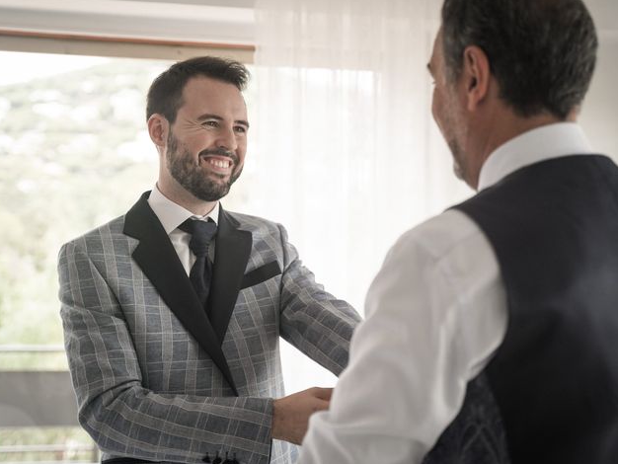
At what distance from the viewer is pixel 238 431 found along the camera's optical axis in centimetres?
151

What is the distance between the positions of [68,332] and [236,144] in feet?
2.19

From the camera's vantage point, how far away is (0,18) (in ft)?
10.8

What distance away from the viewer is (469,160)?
1017 millimetres

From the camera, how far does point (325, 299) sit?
1.84 metres

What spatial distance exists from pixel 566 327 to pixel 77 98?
305 centimetres

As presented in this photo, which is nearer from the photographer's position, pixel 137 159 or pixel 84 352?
pixel 84 352

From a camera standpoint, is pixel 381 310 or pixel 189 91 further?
pixel 189 91

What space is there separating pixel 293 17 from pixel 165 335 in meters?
2.02

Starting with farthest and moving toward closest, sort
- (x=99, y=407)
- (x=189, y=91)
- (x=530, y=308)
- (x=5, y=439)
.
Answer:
(x=5, y=439), (x=189, y=91), (x=99, y=407), (x=530, y=308)

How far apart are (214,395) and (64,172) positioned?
2045 mm

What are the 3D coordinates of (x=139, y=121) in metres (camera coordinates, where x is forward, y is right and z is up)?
(3.52, -0.78, 0.51)

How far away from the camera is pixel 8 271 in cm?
340

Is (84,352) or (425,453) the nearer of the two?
(425,453)

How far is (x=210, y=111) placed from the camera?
204 centimetres

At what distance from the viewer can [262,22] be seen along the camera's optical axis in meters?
3.29

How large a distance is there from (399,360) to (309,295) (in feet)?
3.37

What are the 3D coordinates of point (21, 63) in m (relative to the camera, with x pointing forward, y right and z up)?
(3.42, -1.29, 0.75)

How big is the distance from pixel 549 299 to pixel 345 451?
0.27 m

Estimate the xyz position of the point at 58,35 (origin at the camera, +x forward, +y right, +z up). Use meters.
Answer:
(3.40, -1.11, 0.88)

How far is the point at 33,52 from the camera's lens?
135 inches

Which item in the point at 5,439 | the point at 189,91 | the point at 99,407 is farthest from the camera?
the point at 5,439

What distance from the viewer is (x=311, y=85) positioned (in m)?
3.39
